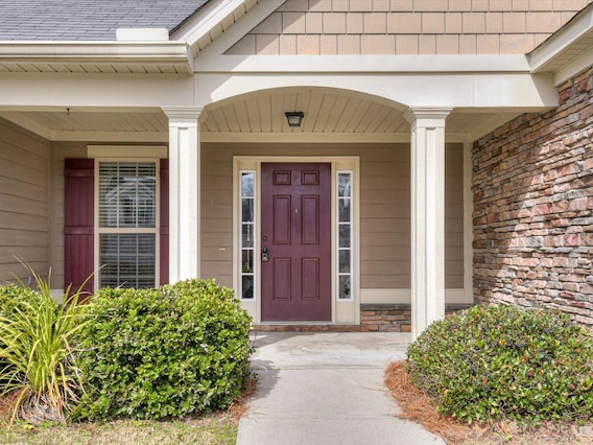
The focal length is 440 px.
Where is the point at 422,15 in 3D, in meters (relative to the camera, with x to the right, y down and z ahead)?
(1.09, -1.80, 3.82)

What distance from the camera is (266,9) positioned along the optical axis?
3778 mm

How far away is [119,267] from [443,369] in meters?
4.09

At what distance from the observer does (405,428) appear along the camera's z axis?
2681mm

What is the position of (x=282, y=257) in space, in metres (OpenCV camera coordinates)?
(-0.18, 0.44, 5.55)

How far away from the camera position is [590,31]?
312cm

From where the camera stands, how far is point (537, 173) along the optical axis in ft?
13.3

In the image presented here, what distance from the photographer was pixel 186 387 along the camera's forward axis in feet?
9.08

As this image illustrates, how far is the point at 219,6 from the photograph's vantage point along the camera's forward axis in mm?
3599

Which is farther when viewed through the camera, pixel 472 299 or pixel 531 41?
pixel 472 299

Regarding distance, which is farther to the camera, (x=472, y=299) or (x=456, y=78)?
(x=472, y=299)

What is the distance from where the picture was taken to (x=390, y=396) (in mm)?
3177

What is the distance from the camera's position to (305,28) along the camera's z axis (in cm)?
383

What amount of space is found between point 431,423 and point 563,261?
1.97 m

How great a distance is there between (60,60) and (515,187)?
4274 millimetres

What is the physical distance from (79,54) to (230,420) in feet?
9.69

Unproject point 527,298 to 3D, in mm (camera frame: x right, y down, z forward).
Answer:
(2231, 730, 4221)

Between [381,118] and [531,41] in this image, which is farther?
[381,118]

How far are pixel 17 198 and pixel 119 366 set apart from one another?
2772 mm

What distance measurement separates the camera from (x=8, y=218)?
440cm

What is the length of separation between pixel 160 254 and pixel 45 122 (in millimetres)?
1935
